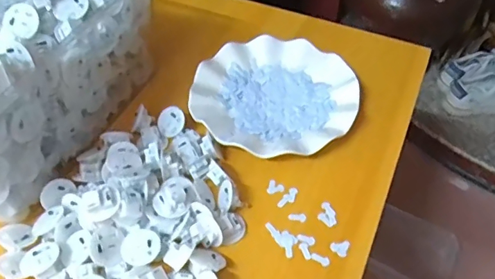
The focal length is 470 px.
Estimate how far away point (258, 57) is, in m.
0.53
